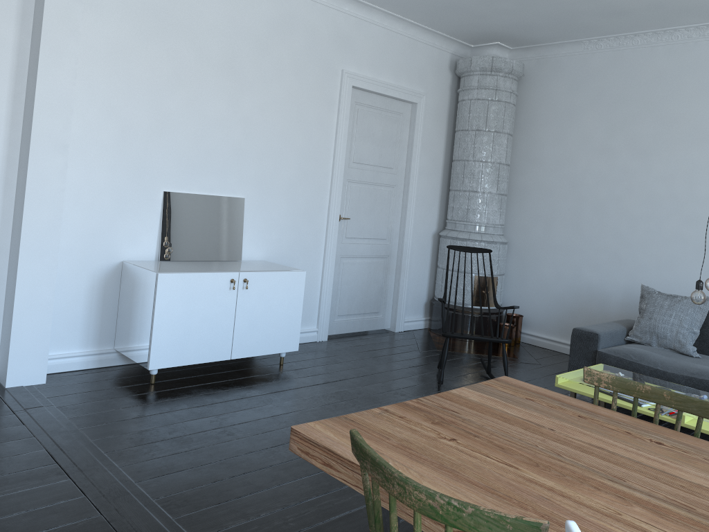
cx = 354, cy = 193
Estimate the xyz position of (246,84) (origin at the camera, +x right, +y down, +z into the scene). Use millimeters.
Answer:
(-863, -863, 4853)

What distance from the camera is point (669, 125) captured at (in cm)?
547

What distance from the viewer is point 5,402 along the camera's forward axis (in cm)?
341

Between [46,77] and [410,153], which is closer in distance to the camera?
[46,77]

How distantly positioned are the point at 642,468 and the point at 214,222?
12.0ft

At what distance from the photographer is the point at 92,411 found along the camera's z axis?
11.2 feet

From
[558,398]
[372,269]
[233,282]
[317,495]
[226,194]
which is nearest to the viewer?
[558,398]

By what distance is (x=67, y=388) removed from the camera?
372cm

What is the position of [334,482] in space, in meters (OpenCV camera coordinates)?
(-0.09, 1.35, 2.84)

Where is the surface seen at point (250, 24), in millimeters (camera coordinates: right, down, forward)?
(-829, -1341, 4848)

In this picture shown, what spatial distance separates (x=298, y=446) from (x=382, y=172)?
4599mm

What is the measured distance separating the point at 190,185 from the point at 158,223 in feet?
1.22

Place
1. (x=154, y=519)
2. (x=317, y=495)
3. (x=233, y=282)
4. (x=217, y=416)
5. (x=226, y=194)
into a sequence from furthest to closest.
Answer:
1. (x=226, y=194)
2. (x=233, y=282)
3. (x=217, y=416)
4. (x=317, y=495)
5. (x=154, y=519)

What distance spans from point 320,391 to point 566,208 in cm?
331

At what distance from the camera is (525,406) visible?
6.41 ft

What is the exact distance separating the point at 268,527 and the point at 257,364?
224 cm

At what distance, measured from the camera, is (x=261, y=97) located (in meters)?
4.96

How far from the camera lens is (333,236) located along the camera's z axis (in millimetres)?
5553

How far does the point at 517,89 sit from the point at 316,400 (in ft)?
13.7

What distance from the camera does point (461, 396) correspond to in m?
2.00

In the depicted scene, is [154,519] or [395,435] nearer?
[395,435]

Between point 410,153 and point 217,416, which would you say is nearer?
point 217,416

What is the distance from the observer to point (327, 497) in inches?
106
